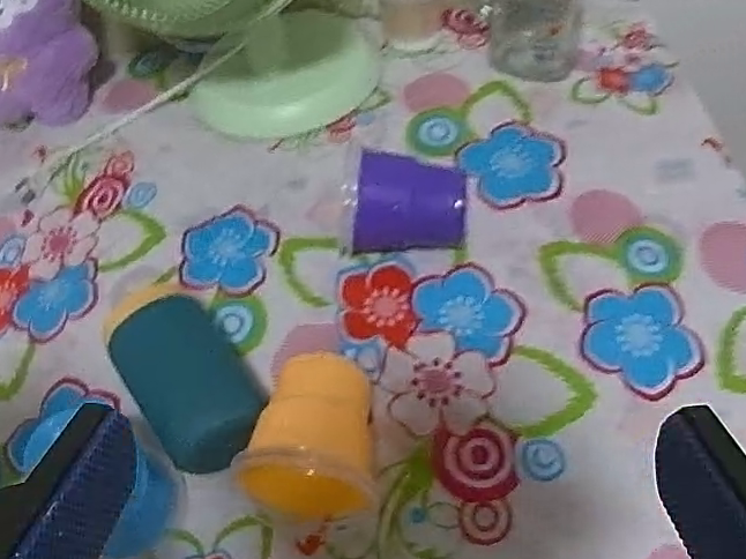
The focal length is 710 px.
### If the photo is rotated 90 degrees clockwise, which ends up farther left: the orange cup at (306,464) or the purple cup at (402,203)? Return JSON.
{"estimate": "the orange cup"}

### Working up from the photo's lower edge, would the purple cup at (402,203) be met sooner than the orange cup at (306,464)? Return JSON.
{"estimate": "no"}

